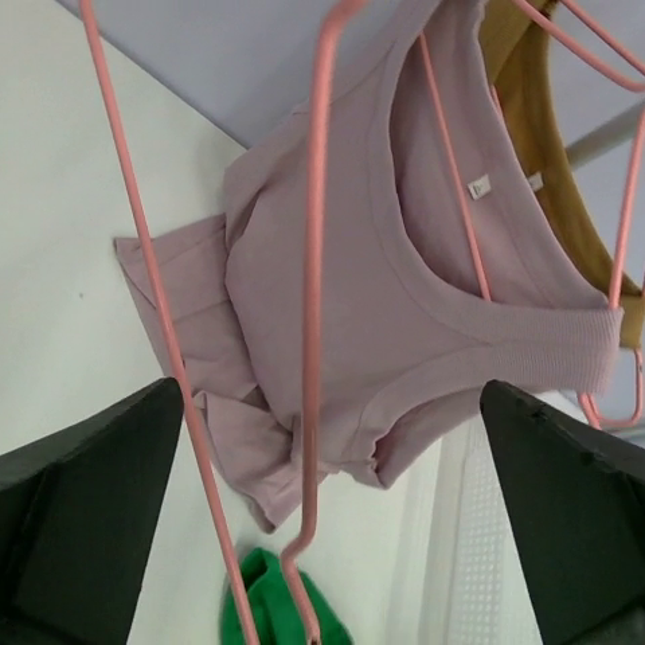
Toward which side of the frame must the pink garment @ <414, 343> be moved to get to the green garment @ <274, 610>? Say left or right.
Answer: left
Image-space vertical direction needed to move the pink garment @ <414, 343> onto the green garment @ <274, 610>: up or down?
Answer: down
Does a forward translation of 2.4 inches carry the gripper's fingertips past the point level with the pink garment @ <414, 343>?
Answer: No
